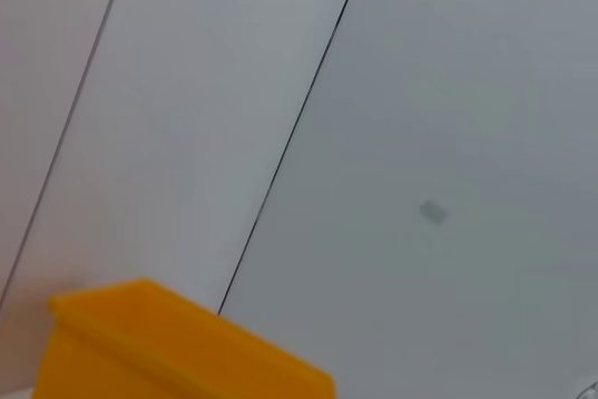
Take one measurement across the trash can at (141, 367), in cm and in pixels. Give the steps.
Actual span ≈ 20.9 cm
Opposite edges: (39, 367), (312, 367)
Apparent span = 312 - 39 = 273 px
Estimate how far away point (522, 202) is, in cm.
74.6
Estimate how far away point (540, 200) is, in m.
0.739
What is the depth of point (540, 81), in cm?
73.5
